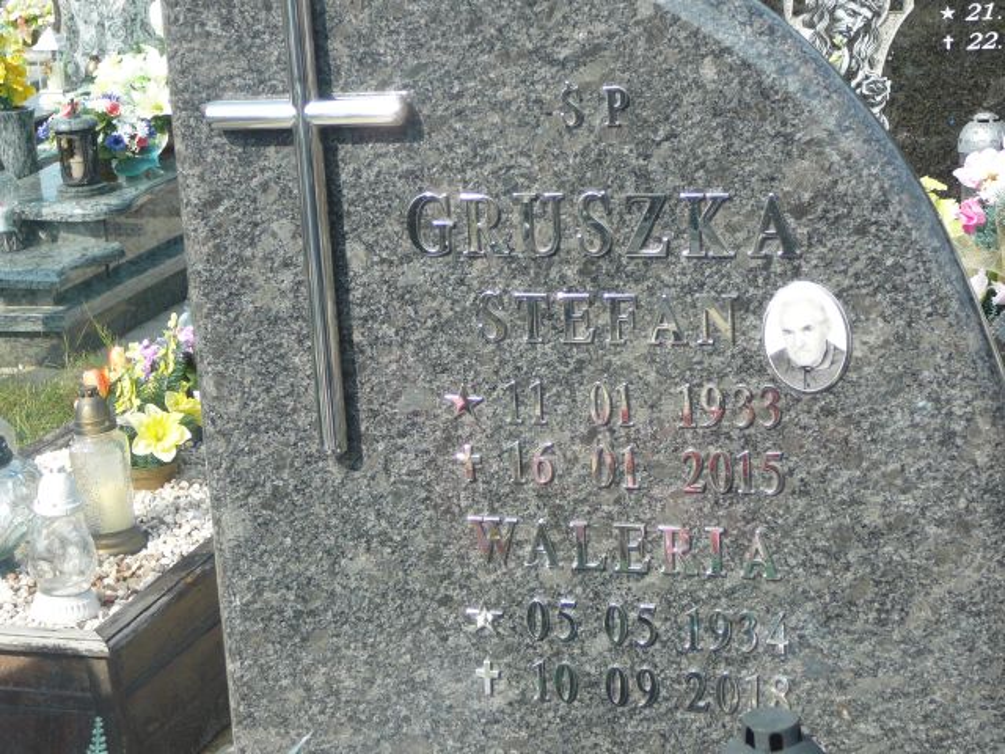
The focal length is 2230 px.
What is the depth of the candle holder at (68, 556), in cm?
323.2
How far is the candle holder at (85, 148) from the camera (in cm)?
634.7
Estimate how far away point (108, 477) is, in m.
3.455
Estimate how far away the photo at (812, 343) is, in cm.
177.2
